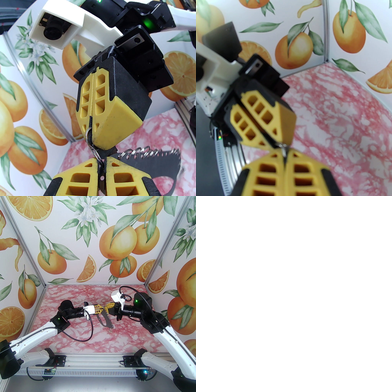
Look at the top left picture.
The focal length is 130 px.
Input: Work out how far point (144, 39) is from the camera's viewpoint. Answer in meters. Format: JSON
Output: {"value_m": 0.105}
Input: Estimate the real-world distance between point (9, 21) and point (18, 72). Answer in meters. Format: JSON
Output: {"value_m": 2.331}
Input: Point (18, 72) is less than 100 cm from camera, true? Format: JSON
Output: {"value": true}
